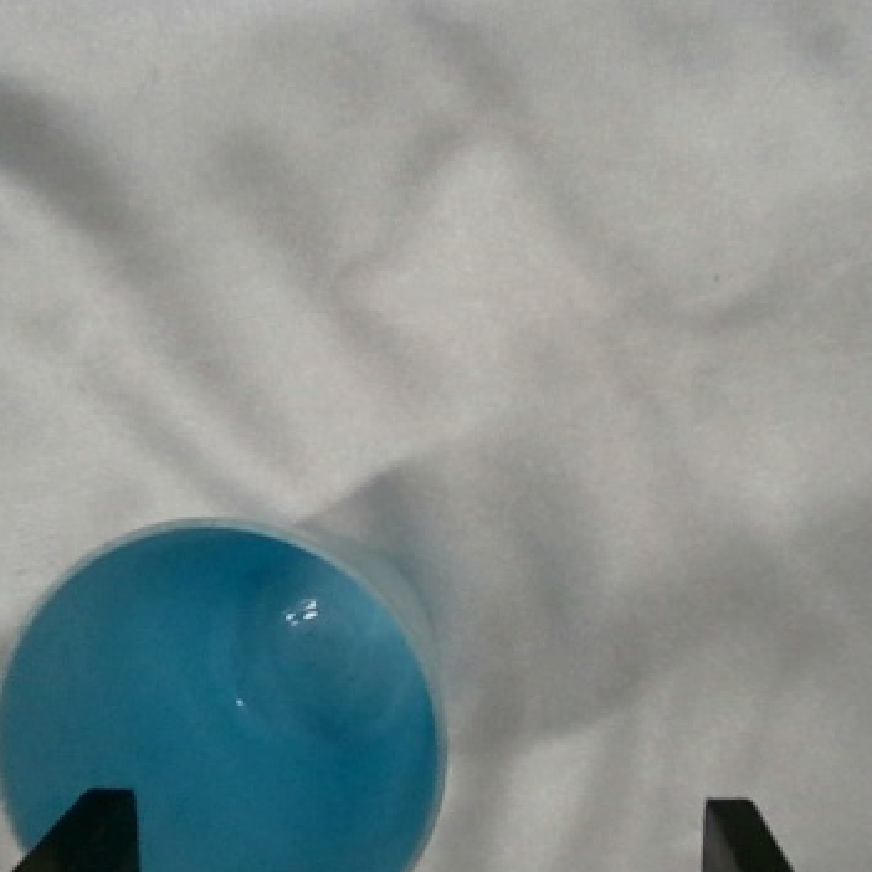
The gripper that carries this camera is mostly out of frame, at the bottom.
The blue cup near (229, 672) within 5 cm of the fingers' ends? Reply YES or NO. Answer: NO
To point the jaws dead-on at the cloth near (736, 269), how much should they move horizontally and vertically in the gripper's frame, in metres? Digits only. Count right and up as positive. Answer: (0.073, 0.107)
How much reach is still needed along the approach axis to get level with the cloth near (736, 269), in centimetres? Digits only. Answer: 8.2
